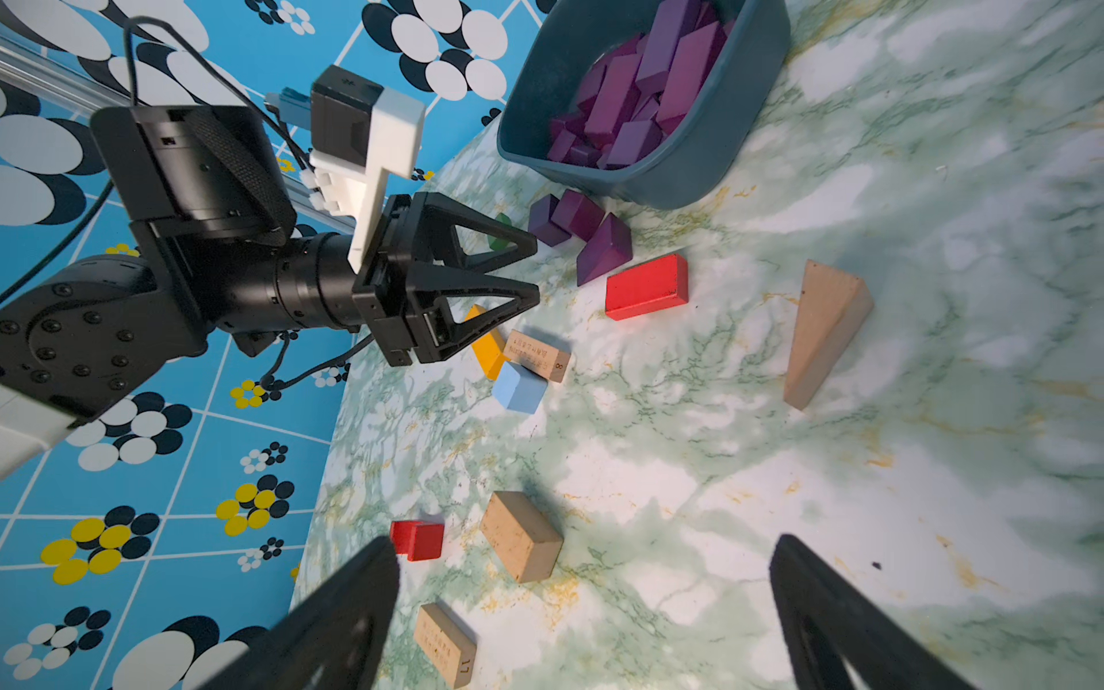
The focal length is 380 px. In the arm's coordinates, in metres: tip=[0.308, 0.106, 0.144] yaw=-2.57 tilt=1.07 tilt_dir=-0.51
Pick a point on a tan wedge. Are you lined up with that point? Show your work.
Tan wedge: at (828, 328)
Going straight down, the gripper lands at: (759, 544)
Offset right in the image ~ 0.054 m
Offset up in the image ~ 0.082 m
Image right, in the arm's axes = (cos(yaw), sin(yaw)) = (cos(-2.57), sin(-2.57)) = (-0.841, -0.541)
Image up, in the arm's axes = (-sin(yaw), cos(yaw)) = (0.541, -0.841)
Move = offset right * image right + offset up * image up = 0.054 * (-0.841, -0.541) + 0.082 * (0.541, -0.841) = (-0.001, -0.098) m
Target = tip + move = (0.308, 0.106) + (-0.001, -0.098) = (0.307, 0.008) m
Distance to move = sqrt((-0.001)**2 + (-0.098)**2) = 0.098 m
Lined up (within 0.02 m)? 0.098 >= 0.02, so no
